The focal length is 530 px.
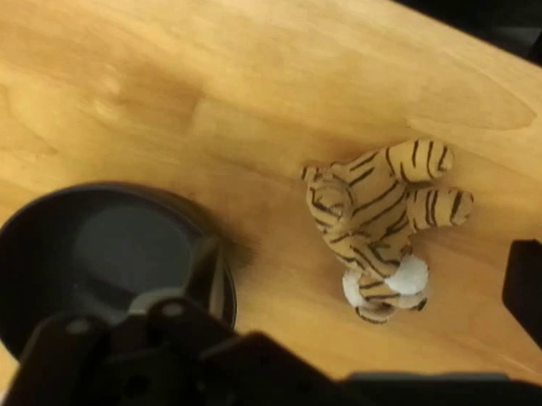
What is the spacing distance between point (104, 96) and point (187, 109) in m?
0.059

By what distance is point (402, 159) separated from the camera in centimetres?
35.0

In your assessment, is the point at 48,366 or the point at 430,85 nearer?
the point at 48,366

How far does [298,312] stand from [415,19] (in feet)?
0.786

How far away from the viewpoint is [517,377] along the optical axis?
0.454m

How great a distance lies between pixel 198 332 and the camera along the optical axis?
4.21 inches

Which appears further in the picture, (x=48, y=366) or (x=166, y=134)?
(x=166, y=134)

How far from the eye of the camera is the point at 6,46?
365 millimetres

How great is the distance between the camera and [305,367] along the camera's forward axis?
90 mm

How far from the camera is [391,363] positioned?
1.478 ft

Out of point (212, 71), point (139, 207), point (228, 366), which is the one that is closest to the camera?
point (228, 366)

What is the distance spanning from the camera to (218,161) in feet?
1.287

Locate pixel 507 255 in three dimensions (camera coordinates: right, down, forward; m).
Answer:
(0.184, 0.041, 0.416)

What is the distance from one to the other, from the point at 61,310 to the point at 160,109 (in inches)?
6.95

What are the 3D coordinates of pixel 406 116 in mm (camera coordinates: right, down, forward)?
(97, -62, 381)

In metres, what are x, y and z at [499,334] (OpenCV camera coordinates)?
(0.189, 0.109, 0.440)

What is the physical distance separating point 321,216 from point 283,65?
10.9 cm

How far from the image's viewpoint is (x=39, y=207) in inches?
13.98

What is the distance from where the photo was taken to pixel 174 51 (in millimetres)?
366

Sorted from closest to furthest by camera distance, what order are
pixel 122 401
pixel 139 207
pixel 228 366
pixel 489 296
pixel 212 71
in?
pixel 228 366 → pixel 122 401 → pixel 212 71 → pixel 139 207 → pixel 489 296

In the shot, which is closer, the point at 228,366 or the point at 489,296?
the point at 228,366

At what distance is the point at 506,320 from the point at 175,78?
1.065 ft

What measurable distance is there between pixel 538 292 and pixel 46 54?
345mm
